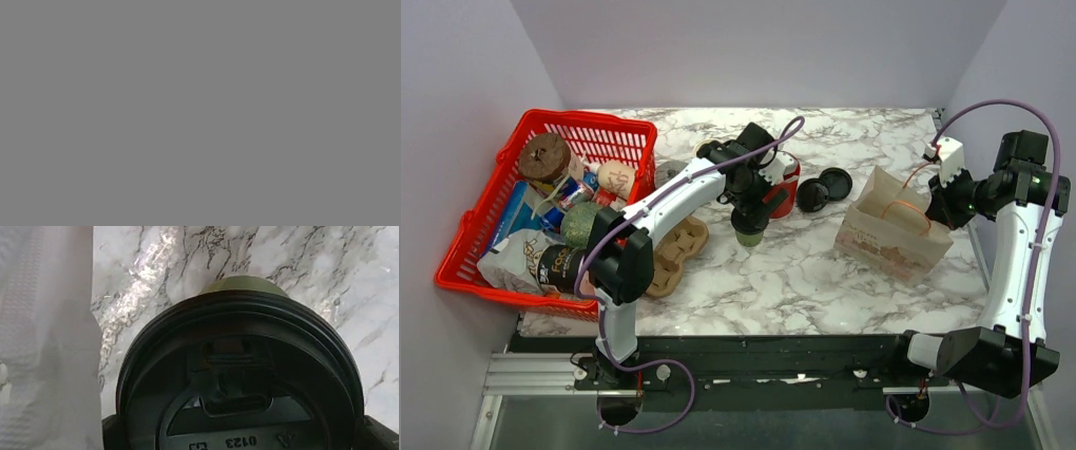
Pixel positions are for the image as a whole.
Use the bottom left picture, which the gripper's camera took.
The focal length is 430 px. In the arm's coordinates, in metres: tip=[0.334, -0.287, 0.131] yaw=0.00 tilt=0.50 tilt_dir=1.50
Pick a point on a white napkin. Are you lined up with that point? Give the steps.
White napkin: pixel (15, 319)
Spot straight below the gripper: (239, 421)
Gap right in the picture ≈ -0.030 m
Gap up in the picture ≈ 0.057 m
Picture right, in the arm's axes = (cos(yaw), sin(yaw)) = (cos(0.00), sin(0.00)) = (1.000, 0.000)
Picture up, in the arm's axes = (-sin(yaw), cos(yaw)) = (0.000, 1.000)
Move = gap right * picture right + gap up * picture up = -0.030 * (1.000, 0.000) + 0.057 * (0.000, 1.000) = (-0.030, 0.057) m
New position = tip + move = (0.334, -0.287) + (-0.030, 0.057) = (0.304, -0.230) m
Distance to move = sqrt((-0.030)^2 + 0.057^2) = 0.064 m
Lined up (within 0.02 m)? 0.064 >= 0.02, so no
